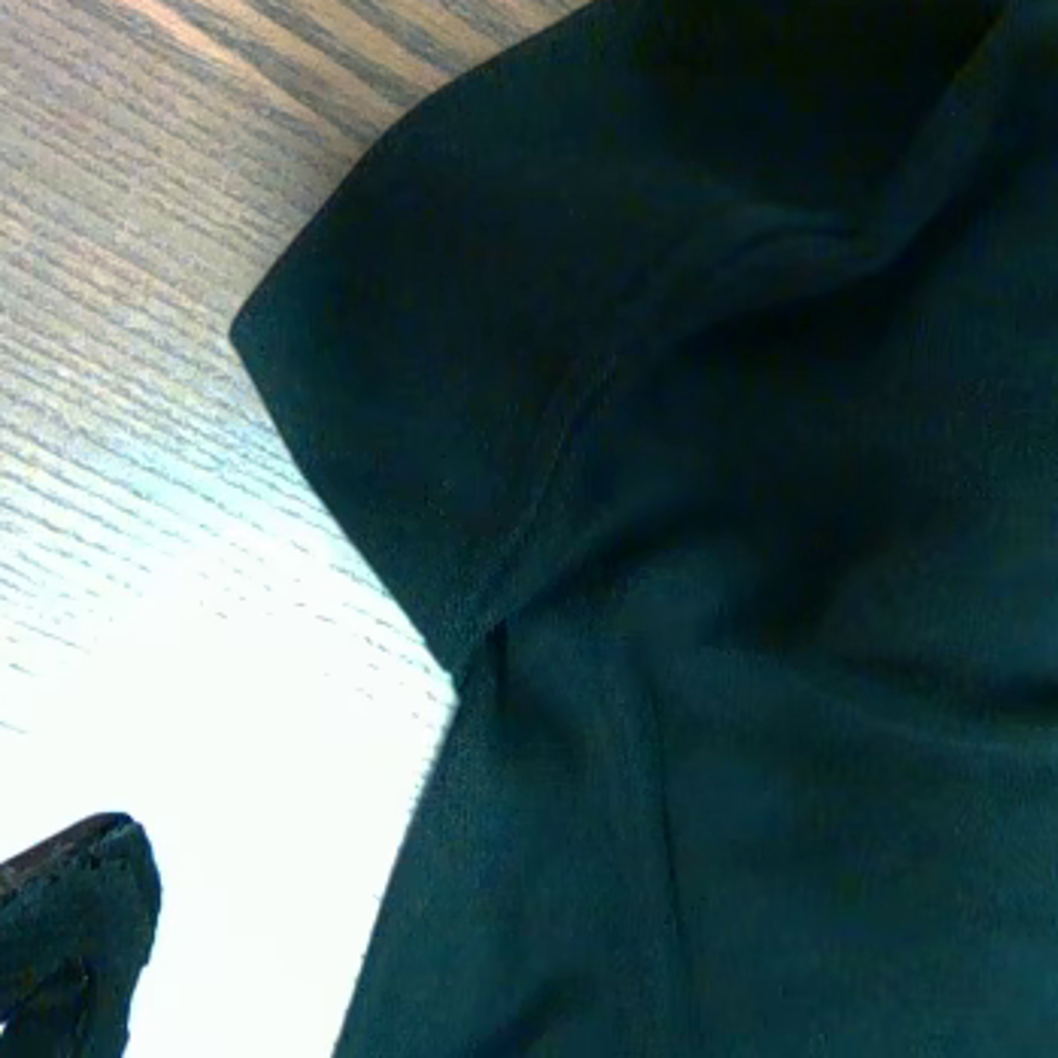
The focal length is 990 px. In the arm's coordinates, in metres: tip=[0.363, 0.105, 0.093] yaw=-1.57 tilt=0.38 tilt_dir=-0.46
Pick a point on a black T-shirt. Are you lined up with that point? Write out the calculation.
Black T-shirt: at (914, 356)
Going straight down, the gripper lands at: (527, 622)
Error right in the image ≈ 0.079 m
Error up in the image ≈ 0.054 m
Image right, in the arm's axes = (cos(yaw), sin(yaw)) = (cos(-1.57), sin(-1.57)) = (0.001, -1.000)
Image up, in the arm's axes = (-sin(yaw), cos(yaw)) = (1.000, 0.001)
Move = error right × image right + error up × image up = 0.079 × (0.001, -1.000) + 0.054 × (1.000, 0.001) = (0.054, -0.079) m
Target = tip + move = (0.363, 0.105) + (0.054, -0.079) = (0.417, 0.026) m
Distance to move = √(0.054² + (-0.079)²) = 0.096 m
Lined up (within 0.02 m)? 0.096 ≥ 0.02, so no
